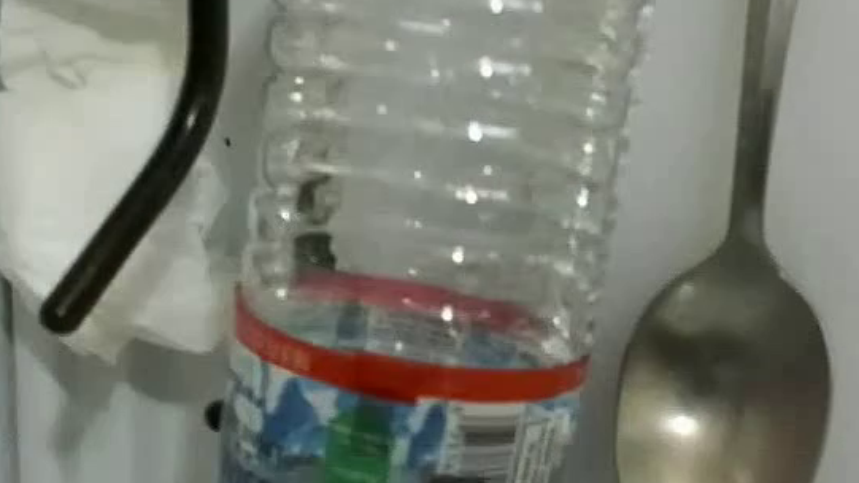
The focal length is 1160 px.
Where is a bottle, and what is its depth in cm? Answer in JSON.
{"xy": [466, 124], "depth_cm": 19.2}
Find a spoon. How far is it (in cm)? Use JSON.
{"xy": [728, 428], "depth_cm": 22.1}
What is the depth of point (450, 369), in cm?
19.1
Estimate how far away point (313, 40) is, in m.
0.20
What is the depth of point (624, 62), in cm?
20.5
